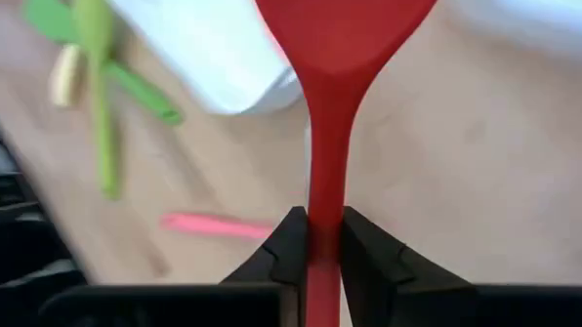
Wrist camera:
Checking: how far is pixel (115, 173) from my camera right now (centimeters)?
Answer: 31.8 centimeters
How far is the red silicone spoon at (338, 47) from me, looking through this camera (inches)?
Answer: 3.1 inches
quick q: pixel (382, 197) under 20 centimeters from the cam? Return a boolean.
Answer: false
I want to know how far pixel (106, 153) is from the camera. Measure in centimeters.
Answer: 30.8 centimeters
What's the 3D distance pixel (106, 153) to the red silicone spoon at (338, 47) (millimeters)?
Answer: 301 millimeters
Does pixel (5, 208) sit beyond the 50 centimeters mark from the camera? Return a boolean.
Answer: false
